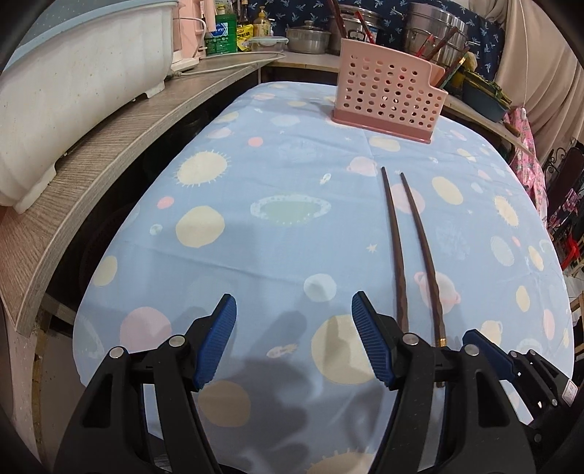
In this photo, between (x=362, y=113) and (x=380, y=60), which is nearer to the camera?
(x=380, y=60)

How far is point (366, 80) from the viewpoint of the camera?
0.261m

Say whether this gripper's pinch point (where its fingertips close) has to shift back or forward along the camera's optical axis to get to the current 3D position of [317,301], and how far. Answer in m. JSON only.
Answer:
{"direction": "forward", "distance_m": 0.027}

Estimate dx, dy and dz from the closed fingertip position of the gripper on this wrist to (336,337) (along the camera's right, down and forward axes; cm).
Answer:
(3.0, 3.5, 1.2)

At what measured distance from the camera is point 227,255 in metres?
0.177

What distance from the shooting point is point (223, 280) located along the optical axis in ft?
0.537

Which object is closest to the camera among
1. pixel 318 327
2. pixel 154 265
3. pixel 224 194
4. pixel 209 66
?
pixel 318 327

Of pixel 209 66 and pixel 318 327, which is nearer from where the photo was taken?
pixel 318 327

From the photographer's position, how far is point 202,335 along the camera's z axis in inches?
3.08

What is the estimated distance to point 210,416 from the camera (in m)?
0.103

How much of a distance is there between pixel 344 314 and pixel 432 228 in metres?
0.137

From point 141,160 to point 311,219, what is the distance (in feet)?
1.764

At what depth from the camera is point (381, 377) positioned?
0.069 metres

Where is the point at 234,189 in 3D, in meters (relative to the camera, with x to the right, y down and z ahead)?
(-0.060, -0.048, 0.222)

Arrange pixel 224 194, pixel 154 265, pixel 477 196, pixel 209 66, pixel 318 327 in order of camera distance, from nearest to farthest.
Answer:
pixel 318 327, pixel 154 265, pixel 224 194, pixel 477 196, pixel 209 66

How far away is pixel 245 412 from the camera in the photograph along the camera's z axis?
107 millimetres

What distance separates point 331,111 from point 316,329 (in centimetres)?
36.2

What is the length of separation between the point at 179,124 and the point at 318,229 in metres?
0.448

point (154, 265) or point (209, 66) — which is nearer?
point (154, 265)

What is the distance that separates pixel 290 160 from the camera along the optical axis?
254mm

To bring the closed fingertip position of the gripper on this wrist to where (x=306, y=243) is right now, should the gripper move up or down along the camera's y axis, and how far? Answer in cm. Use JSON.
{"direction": "up", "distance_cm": 2.9}

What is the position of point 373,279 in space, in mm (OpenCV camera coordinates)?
(64, 34, 169)

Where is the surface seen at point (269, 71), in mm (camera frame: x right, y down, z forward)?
(-74, -516, 561)

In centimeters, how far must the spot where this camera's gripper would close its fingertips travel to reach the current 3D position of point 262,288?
3.9

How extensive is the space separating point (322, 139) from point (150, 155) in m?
0.456

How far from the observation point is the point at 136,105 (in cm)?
25.0

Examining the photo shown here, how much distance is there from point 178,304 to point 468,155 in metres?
0.513
